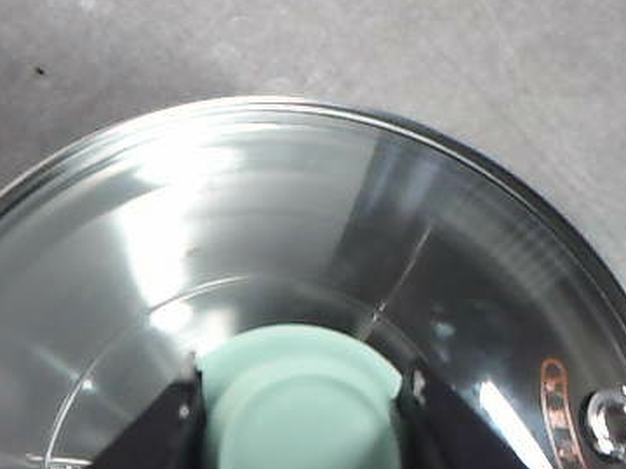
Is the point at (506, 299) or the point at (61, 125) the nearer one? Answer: The point at (506, 299), I think.
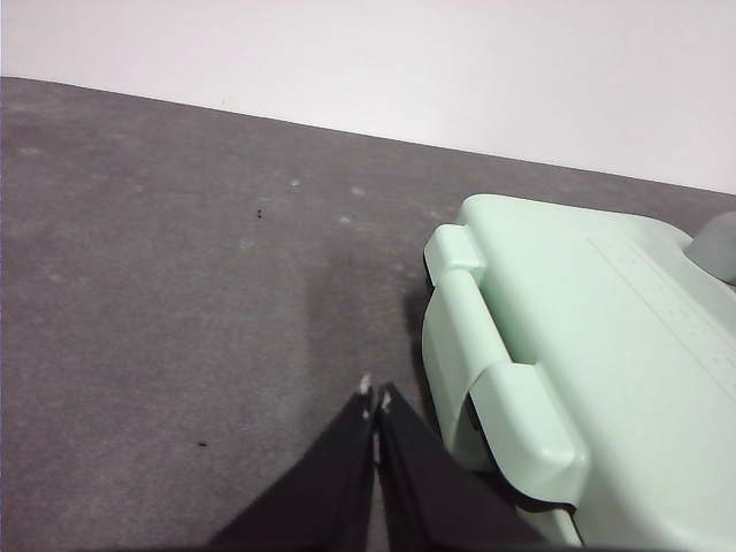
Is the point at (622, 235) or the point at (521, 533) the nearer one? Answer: The point at (521, 533), I think.
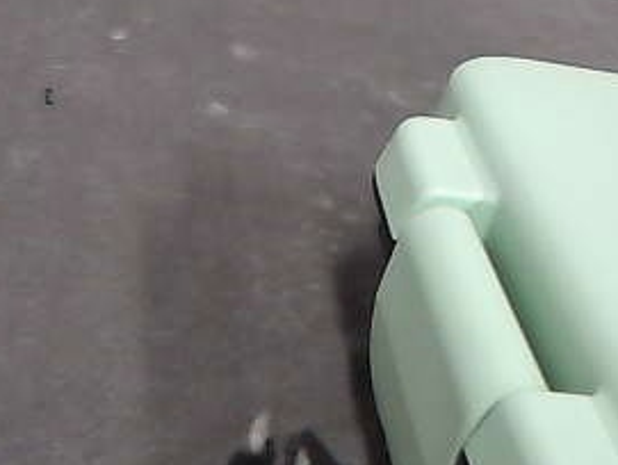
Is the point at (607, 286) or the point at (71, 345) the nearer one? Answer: The point at (607, 286), I think.
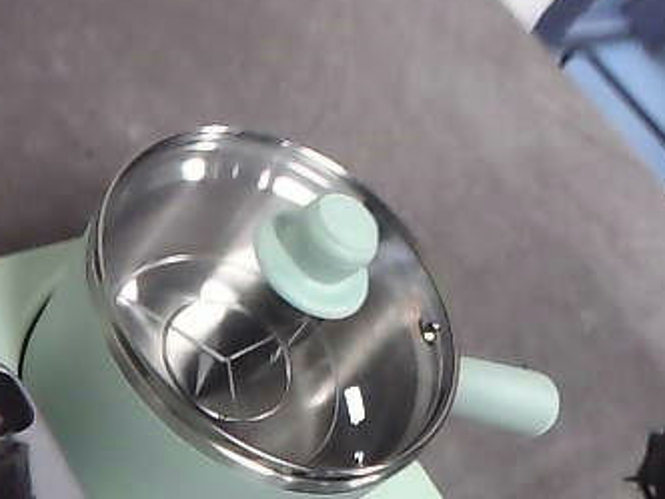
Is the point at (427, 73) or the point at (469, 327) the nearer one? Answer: The point at (469, 327), I think.
